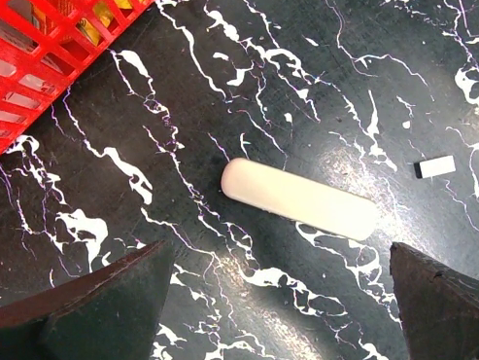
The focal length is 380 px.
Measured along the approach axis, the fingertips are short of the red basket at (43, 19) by 4.8 in.
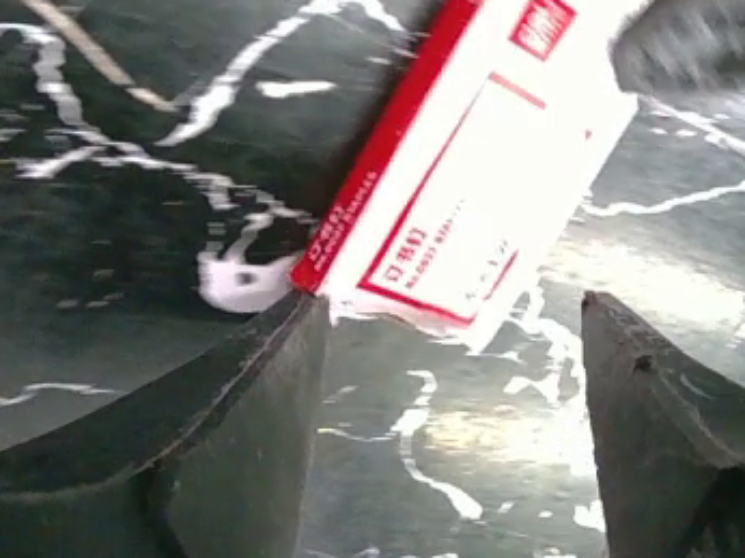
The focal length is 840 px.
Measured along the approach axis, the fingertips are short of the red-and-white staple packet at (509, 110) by 0.8 in.
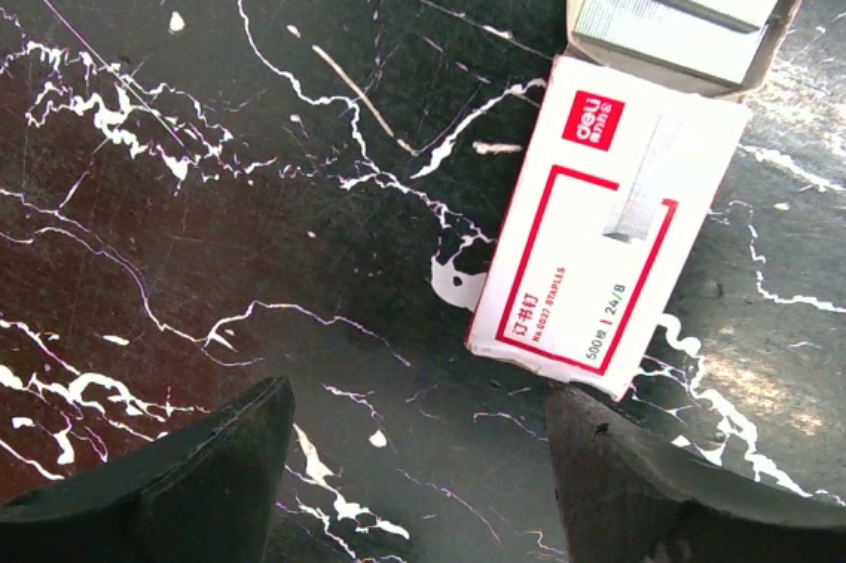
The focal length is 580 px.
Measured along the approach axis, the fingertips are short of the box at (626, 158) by 0.7 in.
